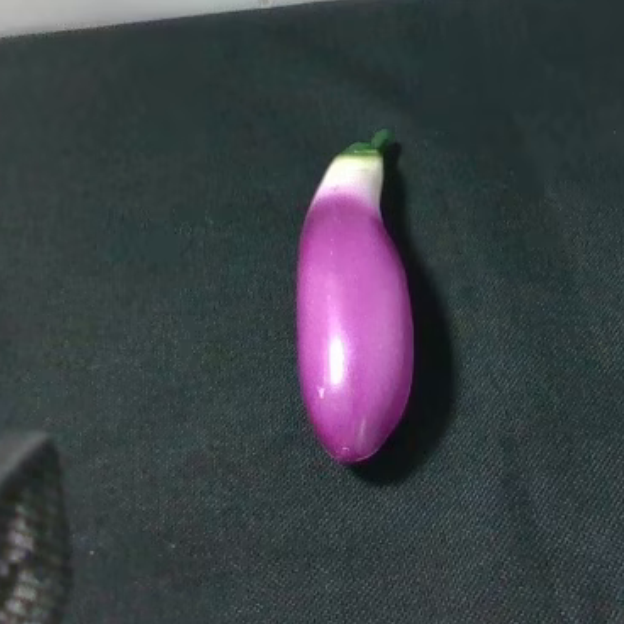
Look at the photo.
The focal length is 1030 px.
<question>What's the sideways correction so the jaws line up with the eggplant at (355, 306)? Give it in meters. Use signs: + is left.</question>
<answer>0.023</answer>
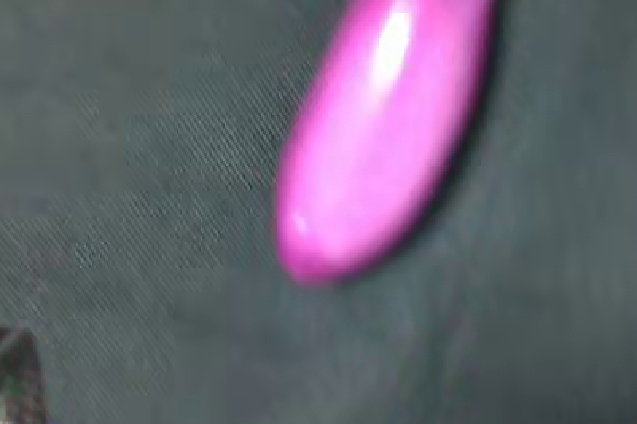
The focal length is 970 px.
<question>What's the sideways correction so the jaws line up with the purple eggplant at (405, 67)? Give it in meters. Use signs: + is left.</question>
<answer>-0.011</answer>
